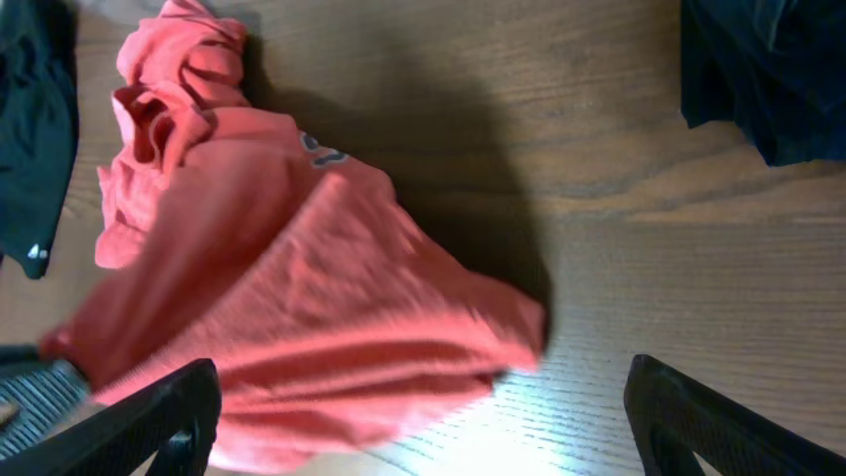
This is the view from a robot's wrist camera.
1. Determine the axial distance between the fingertips and the red cloth at (283, 278). [millimetres]
125
2. Identify whether the red cloth at (283, 278) is left or right of the gripper in the image.
left
